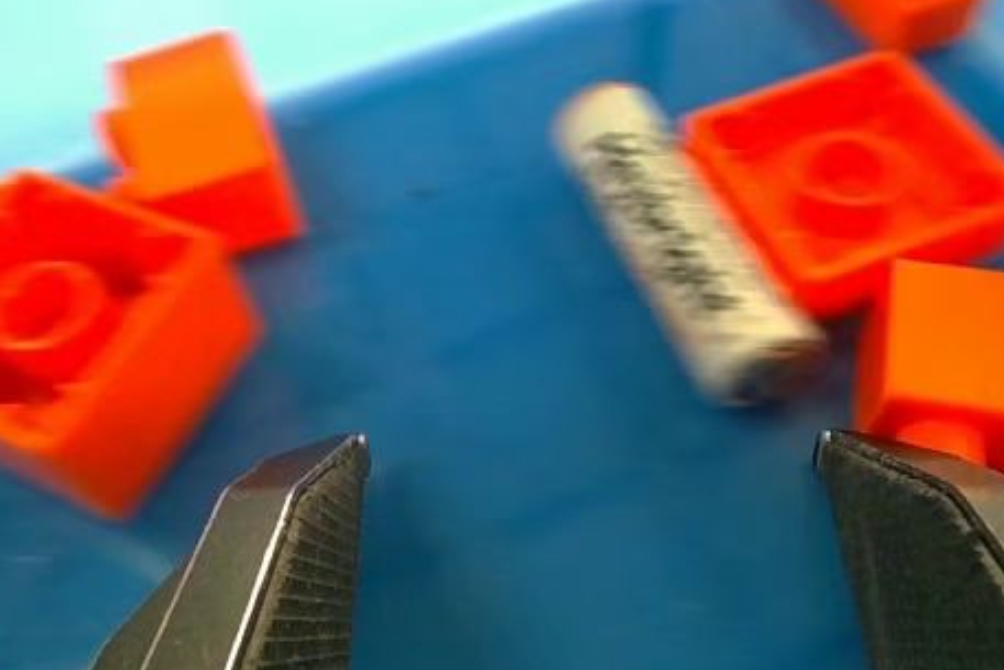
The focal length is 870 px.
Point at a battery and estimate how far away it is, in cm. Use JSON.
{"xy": [688, 244], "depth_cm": 11.1}
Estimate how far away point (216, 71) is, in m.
0.130
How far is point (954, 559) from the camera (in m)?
0.072
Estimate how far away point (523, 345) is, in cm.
12.0
